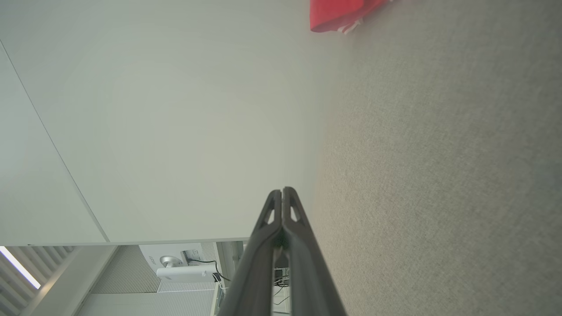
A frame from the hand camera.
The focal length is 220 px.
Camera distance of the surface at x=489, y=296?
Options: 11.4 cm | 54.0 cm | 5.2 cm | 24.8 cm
11.4 cm
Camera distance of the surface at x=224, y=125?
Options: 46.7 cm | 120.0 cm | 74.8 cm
46.7 cm
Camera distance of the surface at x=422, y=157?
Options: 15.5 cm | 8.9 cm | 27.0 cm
15.5 cm
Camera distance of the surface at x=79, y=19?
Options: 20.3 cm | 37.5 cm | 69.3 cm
37.5 cm
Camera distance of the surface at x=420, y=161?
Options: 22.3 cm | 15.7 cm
15.7 cm
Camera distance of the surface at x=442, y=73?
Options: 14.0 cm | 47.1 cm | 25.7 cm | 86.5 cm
14.0 cm
